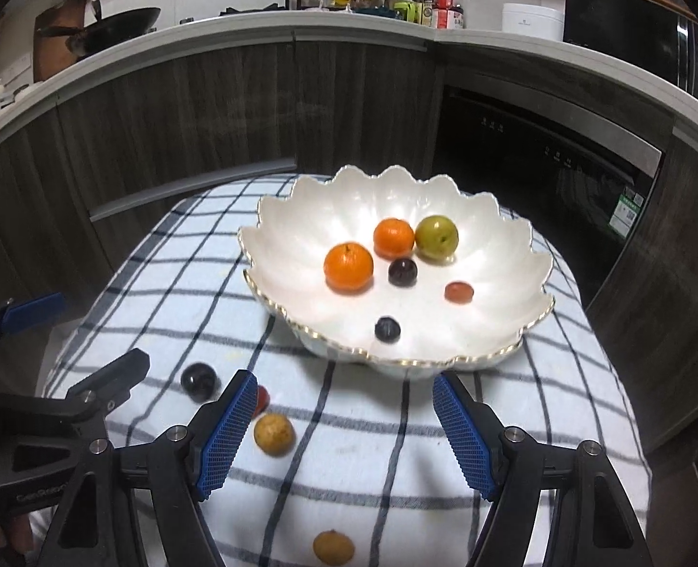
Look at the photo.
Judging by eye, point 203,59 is 448mm from the camera.
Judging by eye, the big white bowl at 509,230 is 284mm from the camera.
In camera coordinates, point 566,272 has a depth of 327mm.
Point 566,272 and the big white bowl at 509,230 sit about 137mm from each other.
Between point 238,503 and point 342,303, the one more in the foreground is point 238,503.
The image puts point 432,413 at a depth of 195mm.
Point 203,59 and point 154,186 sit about 331mm from each other.
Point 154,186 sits 593mm from the camera.
